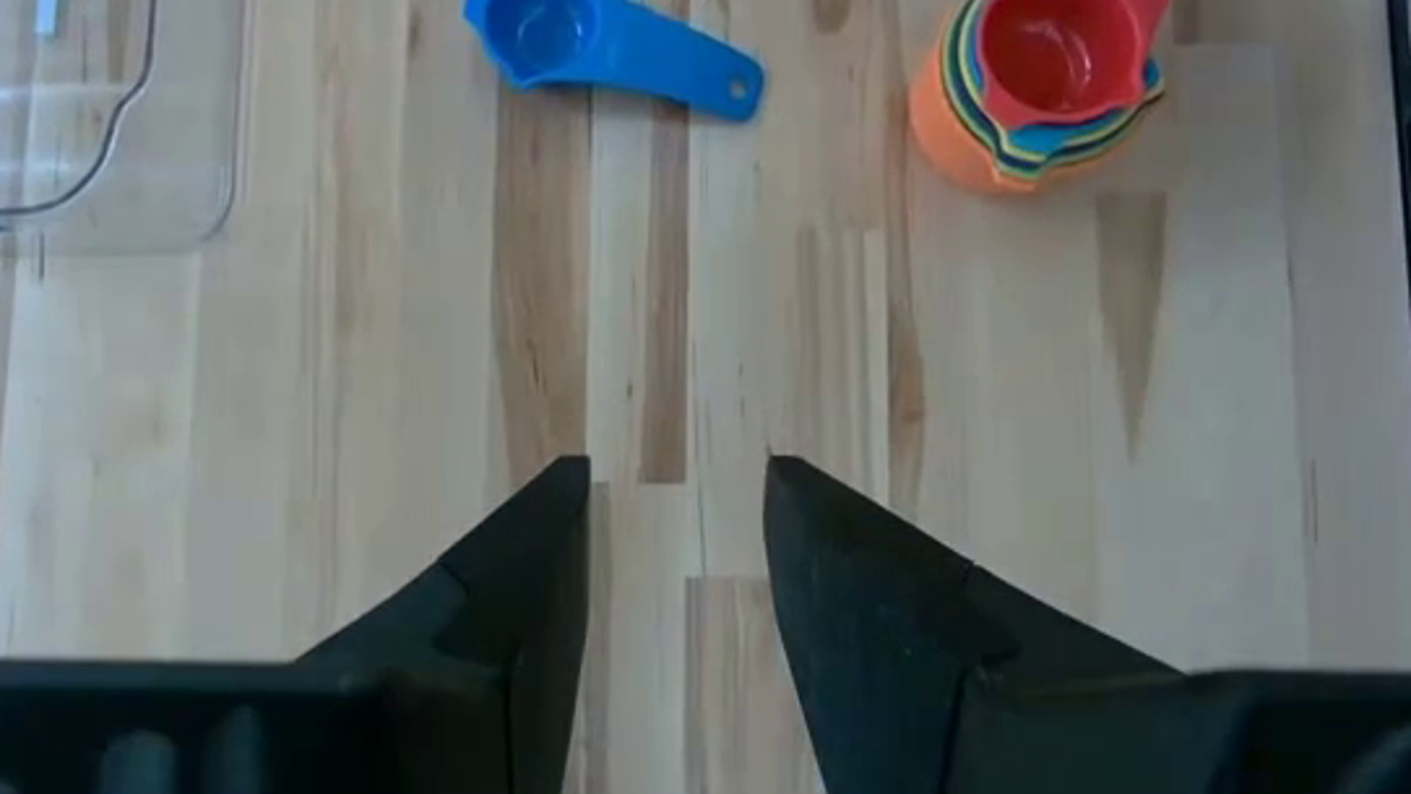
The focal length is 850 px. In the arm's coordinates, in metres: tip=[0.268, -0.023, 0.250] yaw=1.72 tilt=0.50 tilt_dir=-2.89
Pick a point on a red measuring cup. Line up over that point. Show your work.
Red measuring cup: pixel (1071, 16)
Going straight down, the gripper lands at: (671, 481)
Error right in the picture ≈ 0.158 m
Error up in the picture ≈ 0.178 m
Picture right, in the arm's axes = (cos(yaw), sin(yaw)) = (cos(1.72), sin(1.72)) = (-0.149, 0.989)
Picture up, in the arm's axes = (-sin(yaw), cos(yaw)) = (-0.989, -0.149)
Move = error right · picture right + error up · picture up = 0.158 · (-0.149, 0.989) + 0.178 · (-0.989, -0.149) = (-0.200, 0.130) m
New position = tip + move = (0.268, -0.023) + (-0.200, 0.130) = (0.068, 0.107) m
Length of the move = √((-0.200)² + 0.130²) = 0.239 m
Lined up to begin with (within 0.02 m)? 0.239 ≥ 0.02, so no
